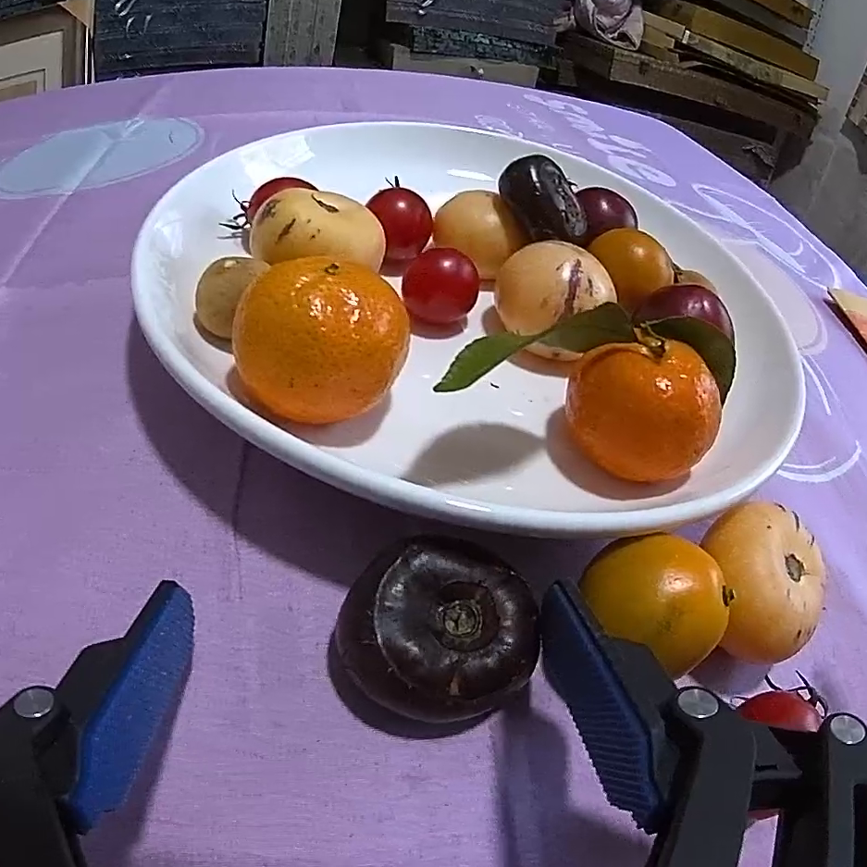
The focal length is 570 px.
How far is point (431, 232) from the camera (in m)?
0.217
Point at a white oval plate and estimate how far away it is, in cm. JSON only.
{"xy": [486, 457], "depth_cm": 16.1}
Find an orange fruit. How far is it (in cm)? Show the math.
Position in the image: (321, 332)
Opposite edges: (232, 340), (408, 340)
Size in pixels = 408 - 232 = 176 px
True size ≈ 4.6 cm
Depth = focal length · true size / size in pixels = 570 · 4.6 / 176 = 14.9 cm
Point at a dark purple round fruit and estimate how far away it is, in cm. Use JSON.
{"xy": [439, 625], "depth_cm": 11.3}
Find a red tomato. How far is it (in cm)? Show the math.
Position in the image: (439, 282)
Opposite edges: (440, 248), (440, 325)
Size in pixels = 325 - 248 = 77 px
True size ≈ 2.7 cm
Depth = focal length · true size / size in pixels = 570 · 2.7 / 77 = 20.0 cm
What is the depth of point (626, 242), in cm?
19.6
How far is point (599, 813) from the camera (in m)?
0.103
